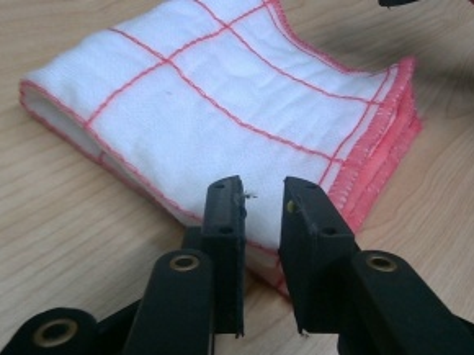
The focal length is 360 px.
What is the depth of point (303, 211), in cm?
8.1
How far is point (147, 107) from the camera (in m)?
0.134
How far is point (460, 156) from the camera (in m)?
0.193
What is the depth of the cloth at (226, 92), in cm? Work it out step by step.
Physical size ≈ 13.3 cm
Edges: (124, 21), (375, 195)
Apparent size = √((375 - 124)² + (195 - 21)²) = 305 px
Depth = focal length × physical size / apparent size = 360 × 13.3 / 305 = 15.7 cm
